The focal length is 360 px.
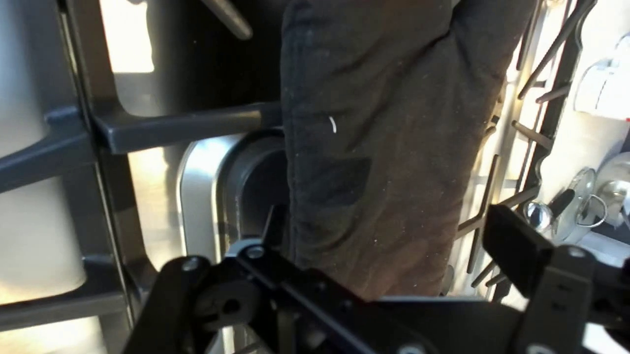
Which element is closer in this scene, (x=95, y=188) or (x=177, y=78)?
(x=95, y=188)

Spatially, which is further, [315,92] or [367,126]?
[367,126]

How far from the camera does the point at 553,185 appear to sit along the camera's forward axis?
2.145ft

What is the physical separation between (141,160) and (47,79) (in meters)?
0.09

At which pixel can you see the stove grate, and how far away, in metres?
[177, 129], 0.154 metres

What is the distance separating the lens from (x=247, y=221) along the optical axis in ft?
0.82

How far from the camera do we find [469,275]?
45.7cm

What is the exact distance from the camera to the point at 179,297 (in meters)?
0.09

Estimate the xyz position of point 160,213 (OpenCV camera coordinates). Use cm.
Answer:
(-10.6, 2.4, 24.4)

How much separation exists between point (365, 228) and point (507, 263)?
0.252 feet

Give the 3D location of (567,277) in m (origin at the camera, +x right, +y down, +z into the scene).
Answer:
(0.067, 0.027, 0.097)

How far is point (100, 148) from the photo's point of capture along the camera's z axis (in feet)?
0.50

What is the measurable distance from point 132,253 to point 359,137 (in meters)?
0.13

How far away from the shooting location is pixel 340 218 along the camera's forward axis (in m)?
0.18

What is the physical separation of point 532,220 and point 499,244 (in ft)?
1.49

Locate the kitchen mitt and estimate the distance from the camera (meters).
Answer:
(384, 147), 0.193 meters

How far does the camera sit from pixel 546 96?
39.6 cm

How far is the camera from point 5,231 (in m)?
0.20

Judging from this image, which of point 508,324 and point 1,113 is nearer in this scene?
point 508,324
